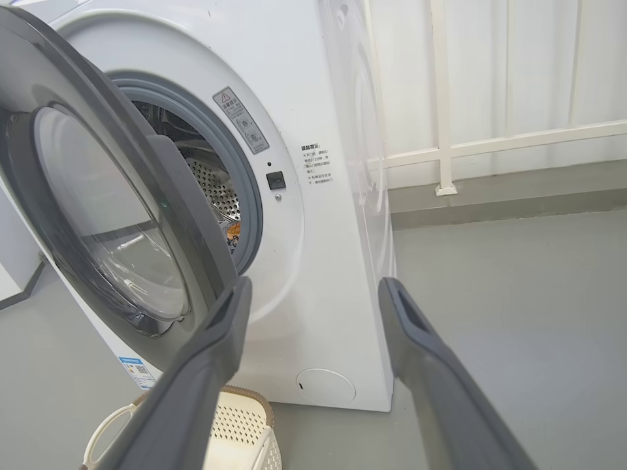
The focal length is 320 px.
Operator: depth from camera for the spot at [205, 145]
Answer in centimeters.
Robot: 42.7 centimeters
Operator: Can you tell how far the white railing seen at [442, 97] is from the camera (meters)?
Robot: 0.983 meters
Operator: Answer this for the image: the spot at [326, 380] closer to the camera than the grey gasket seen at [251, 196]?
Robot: Nope
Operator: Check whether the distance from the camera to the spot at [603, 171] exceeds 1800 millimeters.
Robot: Nope
